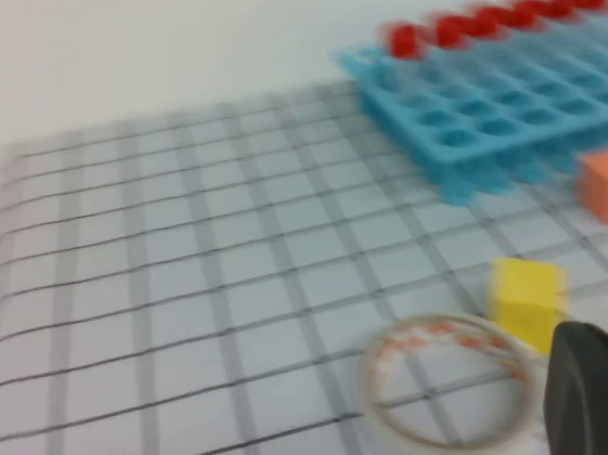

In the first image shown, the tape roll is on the right.
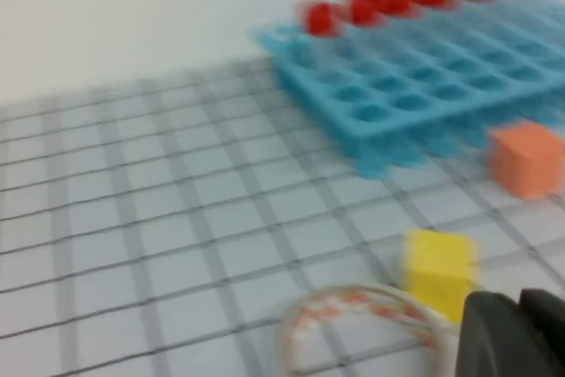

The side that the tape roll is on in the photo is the right.
